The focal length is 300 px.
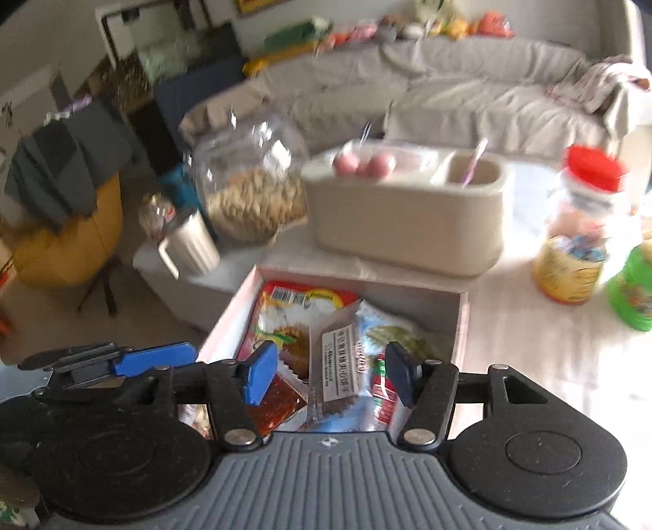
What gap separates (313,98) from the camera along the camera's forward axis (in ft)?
5.320

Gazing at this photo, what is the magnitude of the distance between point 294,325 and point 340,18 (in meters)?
2.240

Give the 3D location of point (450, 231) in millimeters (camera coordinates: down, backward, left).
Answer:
(-42, -269, -114)

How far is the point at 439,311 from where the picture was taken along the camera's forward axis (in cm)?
22.7

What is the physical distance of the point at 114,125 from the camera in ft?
3.359

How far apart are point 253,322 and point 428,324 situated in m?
0.162

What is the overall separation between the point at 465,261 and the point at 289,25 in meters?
2.175

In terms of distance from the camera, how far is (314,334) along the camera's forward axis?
24.7 cm

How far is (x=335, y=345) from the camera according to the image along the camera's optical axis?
0.221m

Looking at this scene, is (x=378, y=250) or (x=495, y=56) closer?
(x=378, y=250)

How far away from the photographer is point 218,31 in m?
1.735

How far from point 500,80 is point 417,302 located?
5.796 feet

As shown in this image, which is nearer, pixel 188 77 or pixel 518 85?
pixel 518 85

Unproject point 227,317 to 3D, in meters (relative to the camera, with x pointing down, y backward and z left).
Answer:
(0.038, -0.264, 0.093)

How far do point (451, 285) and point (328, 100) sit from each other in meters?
1.584

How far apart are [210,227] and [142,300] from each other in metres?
1.003

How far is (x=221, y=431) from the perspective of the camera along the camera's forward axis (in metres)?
0.057

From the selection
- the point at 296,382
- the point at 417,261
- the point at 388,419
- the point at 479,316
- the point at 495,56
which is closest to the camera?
the point at 388,419

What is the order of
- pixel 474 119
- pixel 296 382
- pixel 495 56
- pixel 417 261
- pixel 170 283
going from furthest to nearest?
pixel 495 56
pixel 474 119
pixel 170 283
pixel 417 261
pixel 296 382

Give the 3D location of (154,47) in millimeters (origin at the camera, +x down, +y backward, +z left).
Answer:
(-1510, -1325, 1161)

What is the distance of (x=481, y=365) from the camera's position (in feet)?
0.769

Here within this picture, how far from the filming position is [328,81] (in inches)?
69.07

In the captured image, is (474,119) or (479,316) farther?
(474,119)
